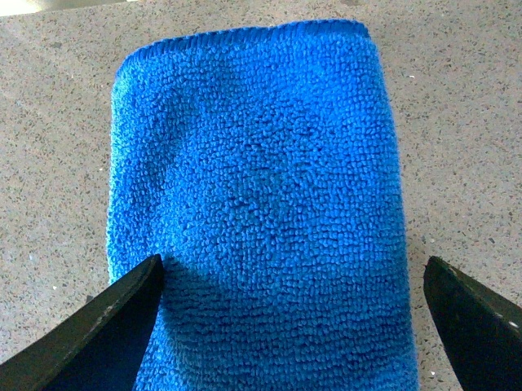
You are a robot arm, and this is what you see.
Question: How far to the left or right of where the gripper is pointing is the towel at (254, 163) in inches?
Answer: Left by 0.4 in.

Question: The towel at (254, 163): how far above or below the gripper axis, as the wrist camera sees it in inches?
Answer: Up by 1.2 in.

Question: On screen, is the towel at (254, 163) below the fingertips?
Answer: No.

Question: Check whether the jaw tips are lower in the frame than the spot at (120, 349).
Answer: No.

